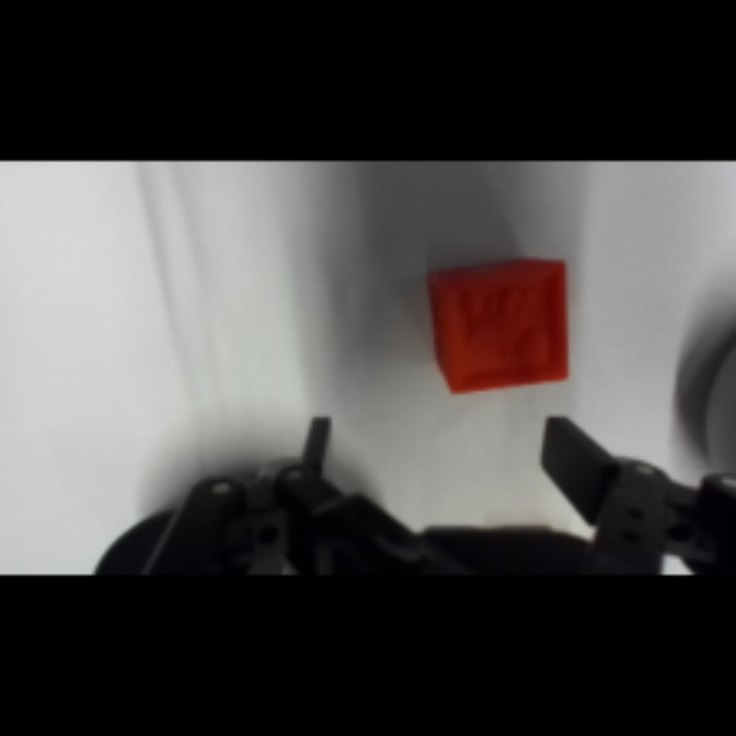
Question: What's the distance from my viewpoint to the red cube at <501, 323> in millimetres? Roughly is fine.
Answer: 179 millimetres

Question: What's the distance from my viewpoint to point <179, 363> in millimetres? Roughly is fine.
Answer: 247 millimetres

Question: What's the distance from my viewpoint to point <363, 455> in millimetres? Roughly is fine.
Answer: 256 millimetres

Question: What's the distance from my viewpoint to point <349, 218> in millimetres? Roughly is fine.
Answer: 219 millimetres

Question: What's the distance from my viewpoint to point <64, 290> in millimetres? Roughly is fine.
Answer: 239 millimetres

